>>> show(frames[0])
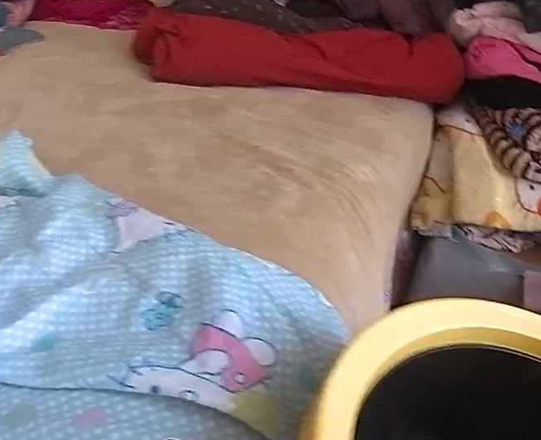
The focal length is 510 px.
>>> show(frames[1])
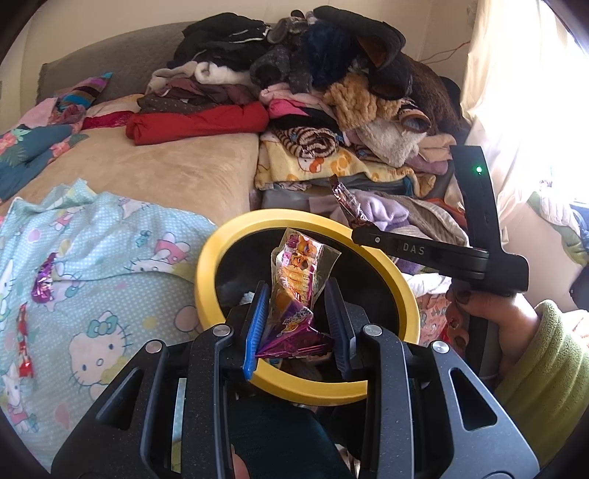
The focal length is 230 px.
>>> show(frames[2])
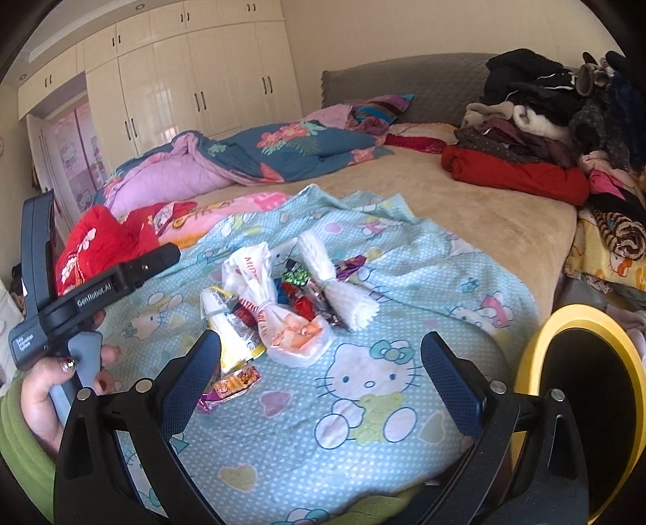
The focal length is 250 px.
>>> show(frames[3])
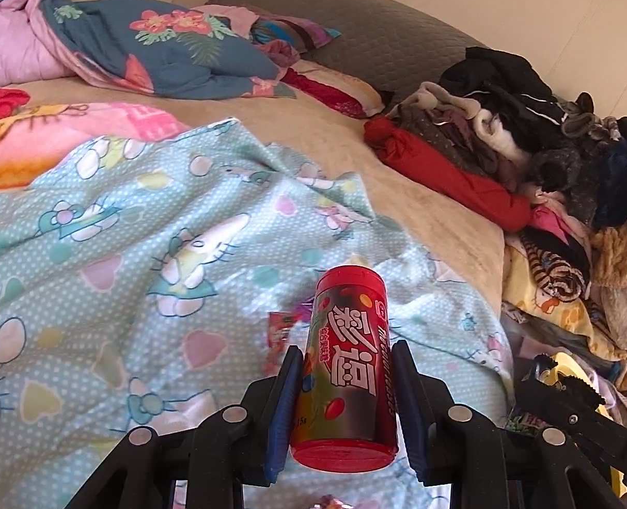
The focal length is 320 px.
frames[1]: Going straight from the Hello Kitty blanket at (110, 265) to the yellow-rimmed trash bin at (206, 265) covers 151 mm.
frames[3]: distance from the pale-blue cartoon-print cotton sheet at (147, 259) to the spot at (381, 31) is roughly 1561 mm
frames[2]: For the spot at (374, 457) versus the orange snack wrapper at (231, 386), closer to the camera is the spot at (374, 457).
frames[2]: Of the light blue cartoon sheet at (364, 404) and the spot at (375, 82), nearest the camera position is the light blue cartoon sheet at (364, 404).
